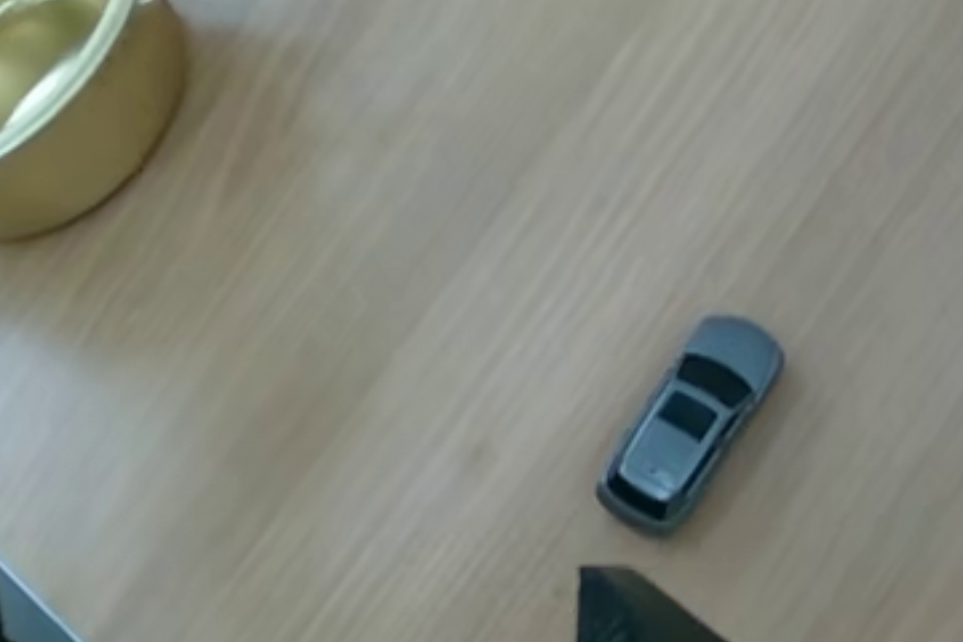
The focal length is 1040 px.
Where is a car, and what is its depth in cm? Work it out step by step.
Position in the image: (662, 466)
Edges: (626, 524), (755, 324)
Size in pixels = √((755 - 626)² + (524 - 324)²) = 238 px
Real size ≈ 6.8 cm
Distance from the camera = focal length × real size / size in pixels = 1040 × 6.8 / 238 = 29.7 cm
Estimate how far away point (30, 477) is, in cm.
36.2
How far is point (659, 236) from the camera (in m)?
0.329
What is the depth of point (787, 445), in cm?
29.3
